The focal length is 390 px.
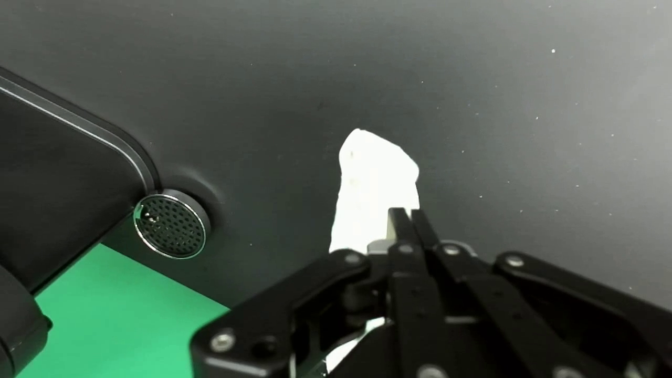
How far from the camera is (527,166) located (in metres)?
0.384

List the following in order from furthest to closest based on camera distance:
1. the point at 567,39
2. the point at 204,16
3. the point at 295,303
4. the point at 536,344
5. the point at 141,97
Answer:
the point at 141,97, the point at 204,16, the point at 567,39, the point at 295,303, the point at 536,344

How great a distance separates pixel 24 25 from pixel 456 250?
49.2cm

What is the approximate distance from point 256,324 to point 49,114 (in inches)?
18.47

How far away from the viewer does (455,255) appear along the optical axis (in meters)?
0.124

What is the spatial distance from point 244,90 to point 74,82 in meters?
0.194

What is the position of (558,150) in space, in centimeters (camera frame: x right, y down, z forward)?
(21.3, -3.9, 37.2)

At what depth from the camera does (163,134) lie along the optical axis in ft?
1.431

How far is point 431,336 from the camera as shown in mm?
80

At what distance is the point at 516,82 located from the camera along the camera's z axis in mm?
350

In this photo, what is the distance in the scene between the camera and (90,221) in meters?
0.389

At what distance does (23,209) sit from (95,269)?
0.217 metres

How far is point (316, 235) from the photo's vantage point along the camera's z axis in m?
0.469

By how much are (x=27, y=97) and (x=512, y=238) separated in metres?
0.558

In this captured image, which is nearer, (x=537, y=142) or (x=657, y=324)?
(x=657, y=324)

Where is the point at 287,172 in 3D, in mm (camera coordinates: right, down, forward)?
(-57, -20, 433)

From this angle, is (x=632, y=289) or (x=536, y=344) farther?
(x=632, y=289)

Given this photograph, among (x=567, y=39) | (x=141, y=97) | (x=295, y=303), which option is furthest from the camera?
(x=141, y=97)

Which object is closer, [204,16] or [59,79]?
[204,16]

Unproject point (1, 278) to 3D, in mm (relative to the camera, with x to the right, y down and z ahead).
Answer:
(-250, 65, 287)

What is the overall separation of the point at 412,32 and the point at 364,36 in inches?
1.70

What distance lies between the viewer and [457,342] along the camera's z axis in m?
0.089

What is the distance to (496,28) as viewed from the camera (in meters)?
0.332
